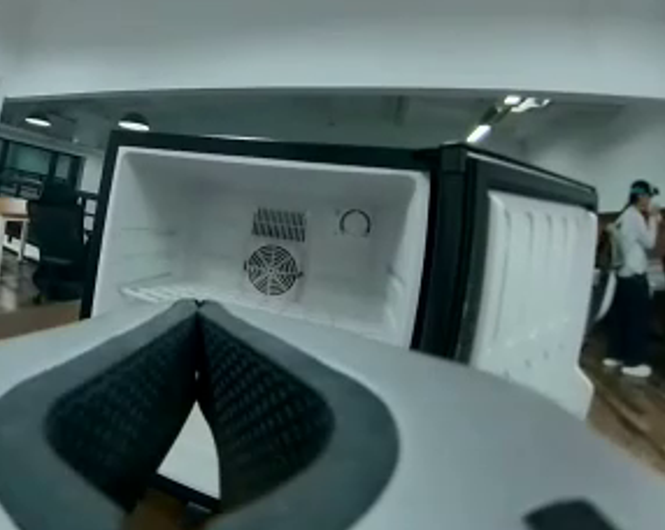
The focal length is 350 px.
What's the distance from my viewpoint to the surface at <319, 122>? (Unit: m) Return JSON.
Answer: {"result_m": 3.96}
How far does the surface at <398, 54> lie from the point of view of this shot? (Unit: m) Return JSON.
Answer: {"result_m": 2.44}
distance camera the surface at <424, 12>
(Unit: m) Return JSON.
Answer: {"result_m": 2.35}
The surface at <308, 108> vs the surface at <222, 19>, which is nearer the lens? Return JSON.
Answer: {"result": "surface at <222, 19>"}
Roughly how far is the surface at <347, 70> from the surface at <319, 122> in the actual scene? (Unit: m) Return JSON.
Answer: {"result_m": 1.51}
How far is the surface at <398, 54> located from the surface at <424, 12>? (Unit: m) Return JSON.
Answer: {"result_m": 0.41}
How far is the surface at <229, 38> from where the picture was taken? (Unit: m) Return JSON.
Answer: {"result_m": 2.47}
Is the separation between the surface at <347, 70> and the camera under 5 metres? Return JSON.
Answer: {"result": true}
